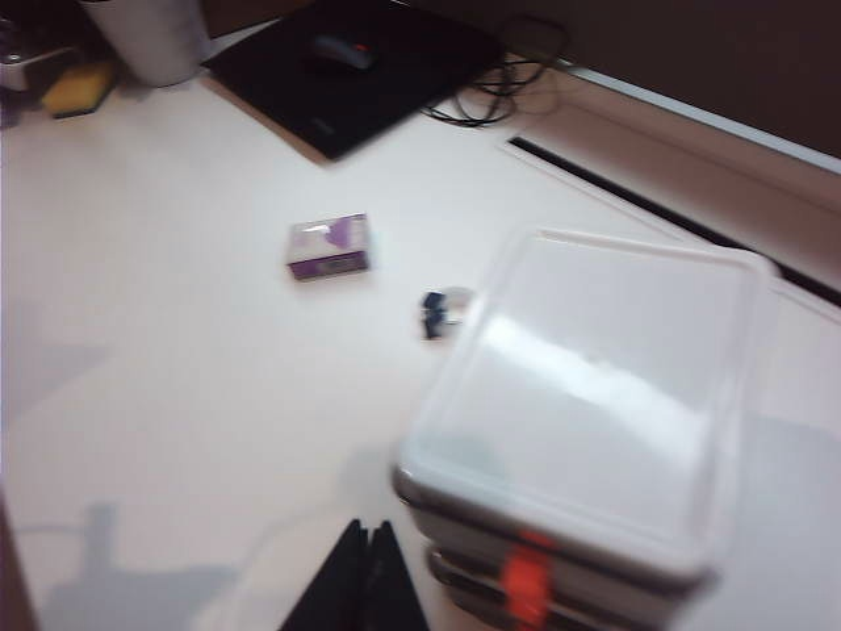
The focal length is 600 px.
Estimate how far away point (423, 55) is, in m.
0.815
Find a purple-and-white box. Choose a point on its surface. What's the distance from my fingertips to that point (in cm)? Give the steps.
Where the fingertips would meet: at (372, 546), depth ≈ 9.6 cm
Purple-and-white box: at (331, 246), depth ≈ 56.3 cm
Ahead = object depth - fingertip depth = 56.3 - 9.6 = 46.7 cm
Right of the fingertips ≈ -8.2 cm
Down from the fingertips ≈ -10.1 cm
Straight-line distance = sqrt(ahead^2 + right^2 + down^2) = sqrt(46.7^2 + (-8.2)^2 + (-10.1)^2) = 48.5 cm
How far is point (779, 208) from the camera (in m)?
0.532
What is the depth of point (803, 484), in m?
0.368
